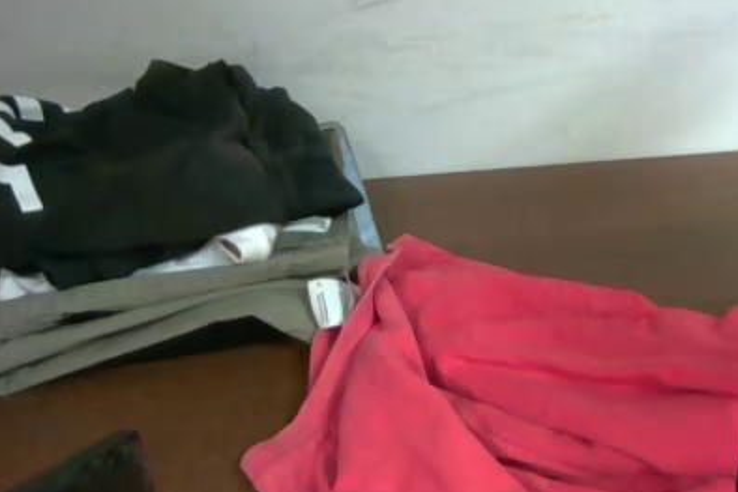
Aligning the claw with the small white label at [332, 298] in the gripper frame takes 0.07 m to the left and 0.12 m down.
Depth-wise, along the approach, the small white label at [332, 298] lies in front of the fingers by 0.25 m.
